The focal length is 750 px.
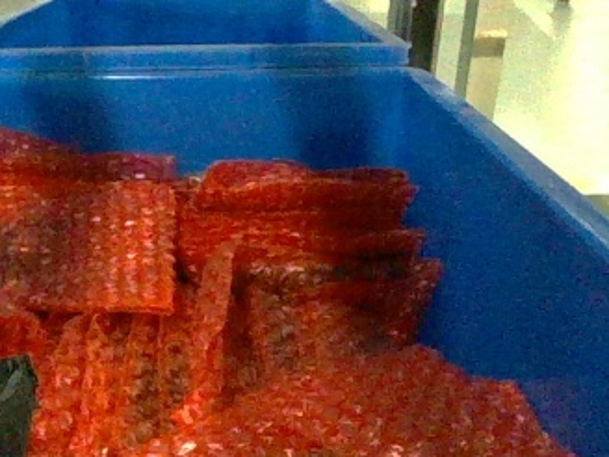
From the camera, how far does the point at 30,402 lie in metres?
0.100

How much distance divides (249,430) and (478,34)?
607mm

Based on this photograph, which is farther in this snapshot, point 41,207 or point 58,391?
point 41,207

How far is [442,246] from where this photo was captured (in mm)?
440

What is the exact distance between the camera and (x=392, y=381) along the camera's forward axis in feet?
0.981

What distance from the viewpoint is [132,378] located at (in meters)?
0.338

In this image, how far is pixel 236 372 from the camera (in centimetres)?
36.3

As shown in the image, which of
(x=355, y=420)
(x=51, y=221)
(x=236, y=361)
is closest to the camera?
(x=355, y=420)

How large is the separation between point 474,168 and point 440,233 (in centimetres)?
6.0

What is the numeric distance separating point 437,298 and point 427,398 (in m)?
0.165

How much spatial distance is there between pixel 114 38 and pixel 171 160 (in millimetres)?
520

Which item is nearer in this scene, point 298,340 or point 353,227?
point 298,340

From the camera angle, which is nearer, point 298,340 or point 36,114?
point 298,340

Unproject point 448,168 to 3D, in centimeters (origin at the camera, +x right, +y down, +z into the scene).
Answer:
(8.2, -3.5, 43.6)

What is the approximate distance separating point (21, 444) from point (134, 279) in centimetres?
28.9

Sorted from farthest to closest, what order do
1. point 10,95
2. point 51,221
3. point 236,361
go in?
point 10,95 > point 51,221 > point 236,361

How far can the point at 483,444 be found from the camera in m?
0.266

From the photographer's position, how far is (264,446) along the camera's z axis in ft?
0.897

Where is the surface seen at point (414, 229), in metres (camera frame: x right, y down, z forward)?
(0.069, 0.001, 0.478)

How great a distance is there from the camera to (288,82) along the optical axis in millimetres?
530

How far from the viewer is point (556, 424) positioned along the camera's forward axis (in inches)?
11.72

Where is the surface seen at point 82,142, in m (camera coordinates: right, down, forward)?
(-0.158, -0.061, 0.521)
